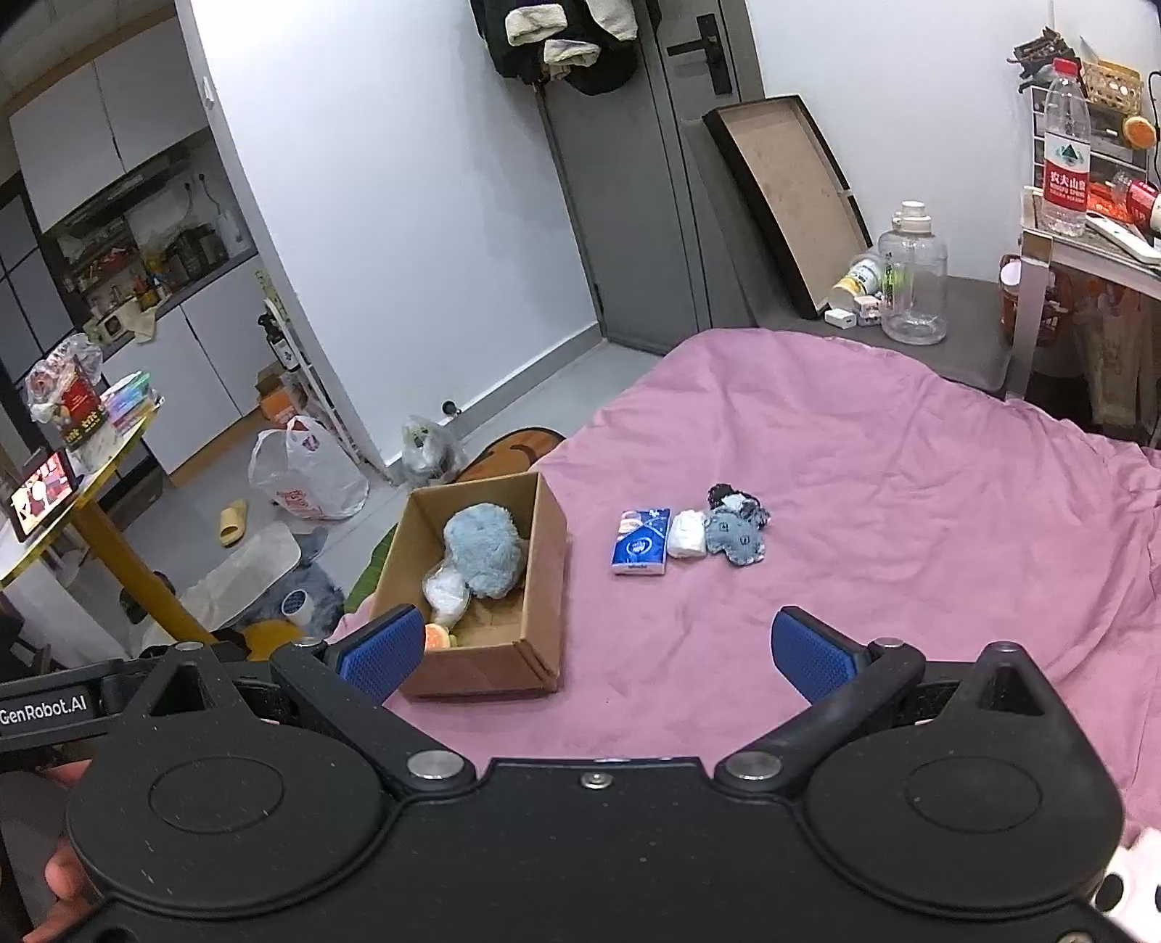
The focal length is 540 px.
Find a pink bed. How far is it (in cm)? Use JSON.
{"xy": [907, 508], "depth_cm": 48.8}
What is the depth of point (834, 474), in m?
0.56
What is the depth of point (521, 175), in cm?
149.2
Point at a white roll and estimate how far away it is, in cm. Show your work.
Location: (686, 534)
Opposite edges: (687, 510), (687, 559)
Span in pixels = 559 - 510 = 49 px
Actual span: about 5.0 cm
Depth = focal length * actual span / span in pixels = 540 * 5.0 / 49 = 55.1 cm
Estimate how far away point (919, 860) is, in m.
0.04
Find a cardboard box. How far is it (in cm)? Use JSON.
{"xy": [540, 581], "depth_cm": 46.0}
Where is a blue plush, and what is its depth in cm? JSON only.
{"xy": [482, 552], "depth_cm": 50.9}
